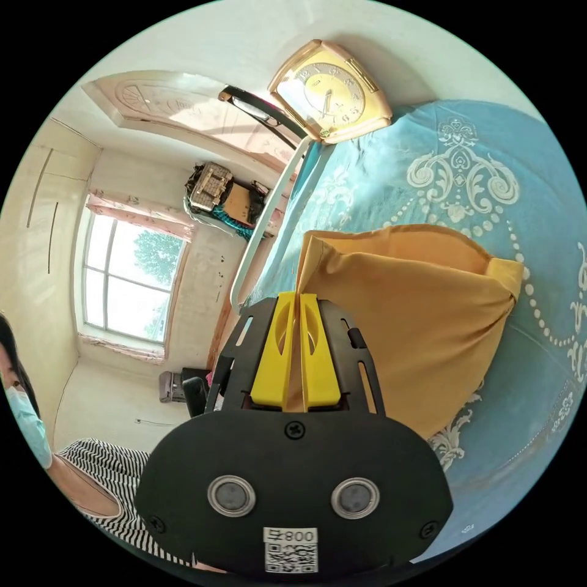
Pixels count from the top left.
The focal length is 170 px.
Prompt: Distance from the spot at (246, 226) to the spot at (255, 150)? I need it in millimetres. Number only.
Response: 964

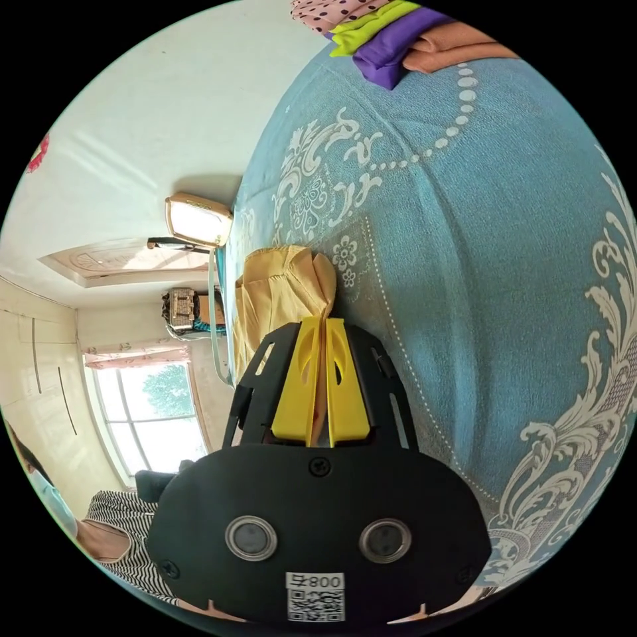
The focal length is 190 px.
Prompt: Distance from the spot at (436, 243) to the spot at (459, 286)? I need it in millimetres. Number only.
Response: 31

